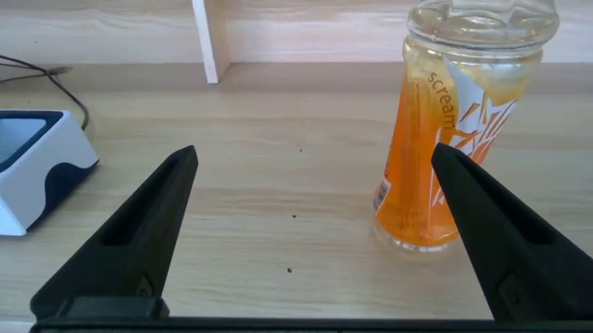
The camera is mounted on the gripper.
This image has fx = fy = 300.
(1) Could you tell me how far apart the point at <135, 275> and the point at <114, 284> really are?
Solution: My estimate is 0.007 m.
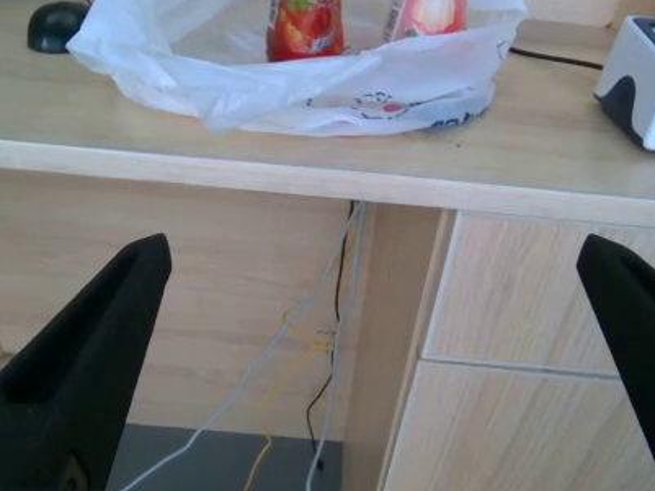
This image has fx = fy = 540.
(2) Could you tell me how far apart the point at <632, 25> and the point at <557, 198> really are?
Solution: My estimate is 0.186 m.
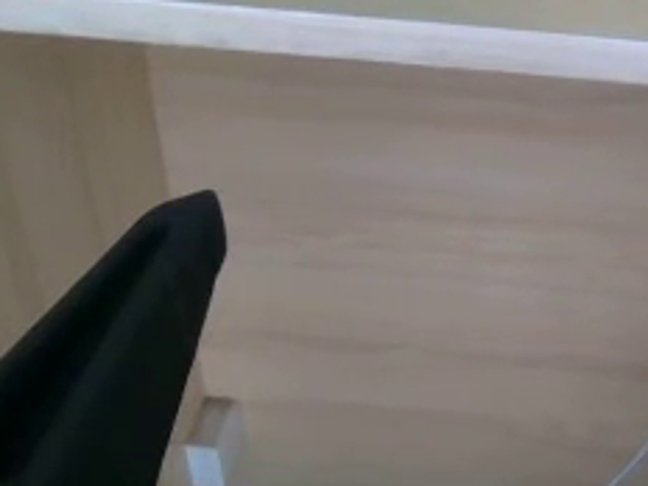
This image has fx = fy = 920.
(3) Could you tell me how far apart the point at <565, 277> and the point at <593, 442> really are?
Solution: My estimate is 0.272 m.
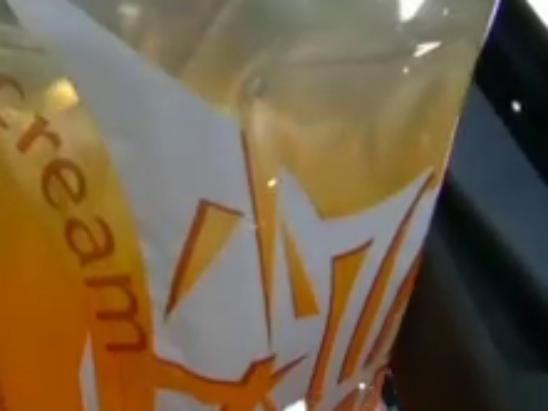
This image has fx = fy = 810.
(4) Could you tell me how far apart the point at <288, 87> and the point at <276, 70> really are?
Solution: My estimate is 0.002 m.
